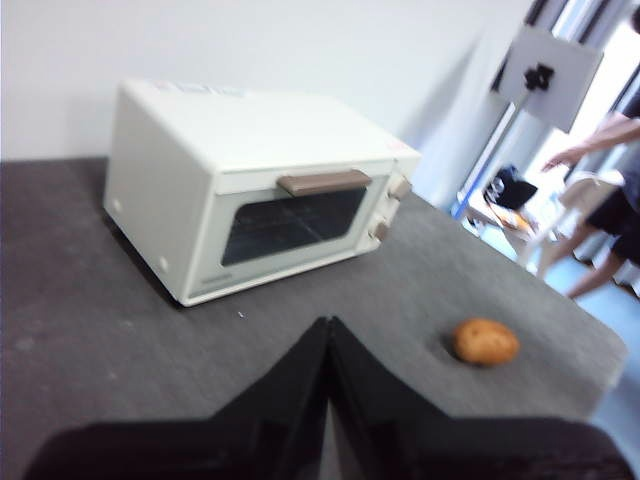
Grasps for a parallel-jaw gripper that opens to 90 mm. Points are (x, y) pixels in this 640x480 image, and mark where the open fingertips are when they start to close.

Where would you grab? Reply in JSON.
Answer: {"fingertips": [[453, 326], [513, 362]]}

